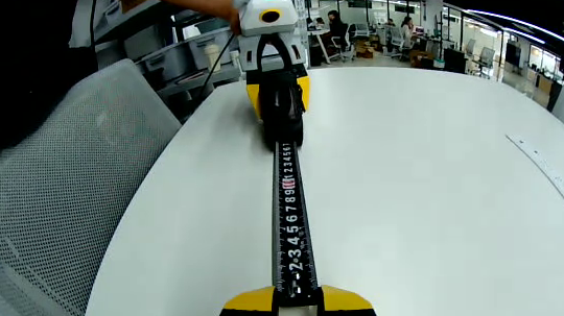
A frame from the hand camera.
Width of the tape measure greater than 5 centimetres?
no
